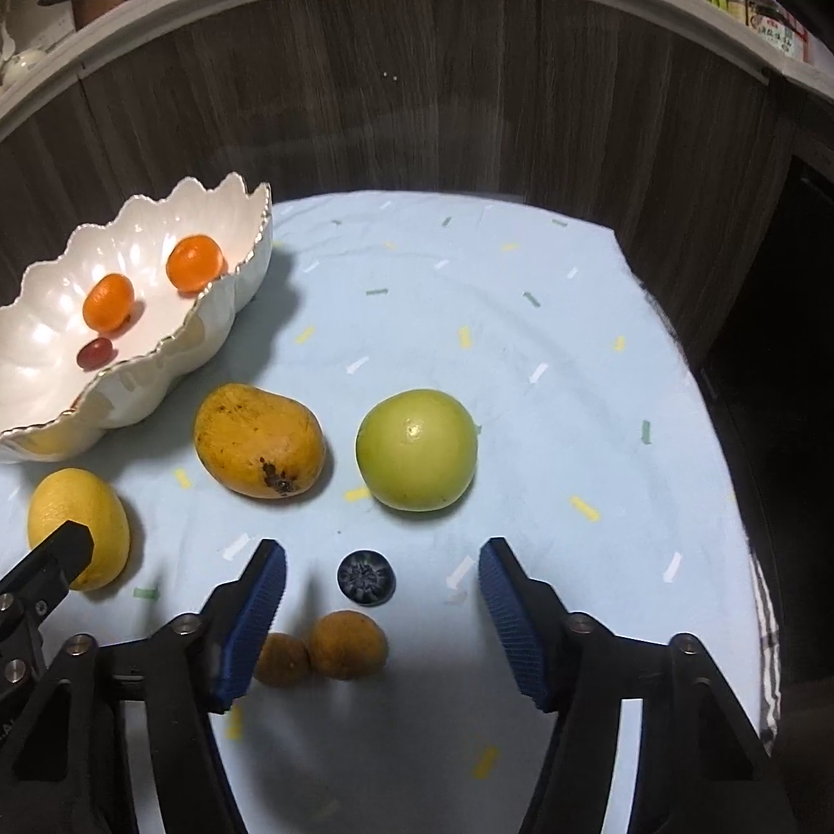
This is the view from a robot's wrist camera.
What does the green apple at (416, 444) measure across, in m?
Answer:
0.045 meters
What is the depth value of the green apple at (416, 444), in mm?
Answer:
136 millimeters
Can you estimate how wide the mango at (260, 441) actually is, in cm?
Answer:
4.5 centimeters
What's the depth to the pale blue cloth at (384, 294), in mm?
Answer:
243 millimeters
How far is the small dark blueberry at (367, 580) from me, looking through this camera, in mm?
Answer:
139 millimeters
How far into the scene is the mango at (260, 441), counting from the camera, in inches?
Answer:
5.9 inches
